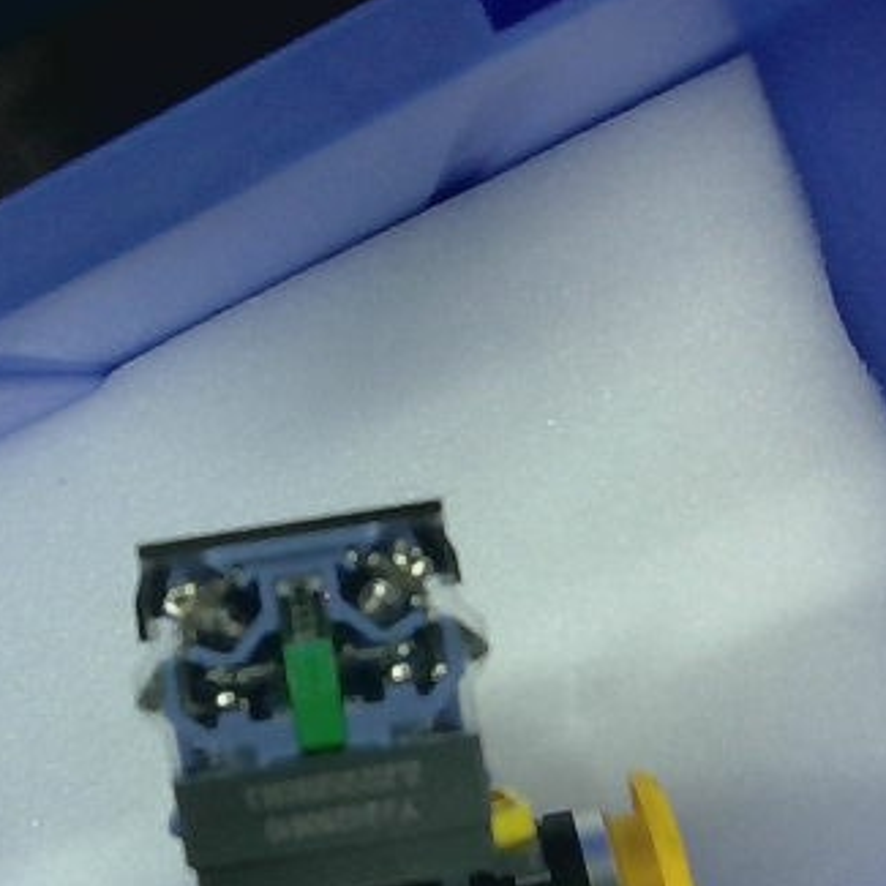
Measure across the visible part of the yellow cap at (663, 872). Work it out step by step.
Actual size ≈ 1.2 cm
Edge pixels: (623, 883), (689, 866)
Size in pixels = sqrt((689 - 623)^2 + (883 - 866)^2) = 68 px
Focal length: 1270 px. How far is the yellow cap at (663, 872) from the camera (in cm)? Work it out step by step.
Depth = focal length * actual size / size in pixels = 1270 * 1.2 / 68 = 22.4 cm
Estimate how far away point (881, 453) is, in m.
0.250
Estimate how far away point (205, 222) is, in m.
0.147
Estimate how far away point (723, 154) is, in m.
0.242
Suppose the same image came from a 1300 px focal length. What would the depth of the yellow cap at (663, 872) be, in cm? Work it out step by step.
Depth = focal length * actual size / size in pixels = 1300 * 1.2 / 68 = 22.9 cm
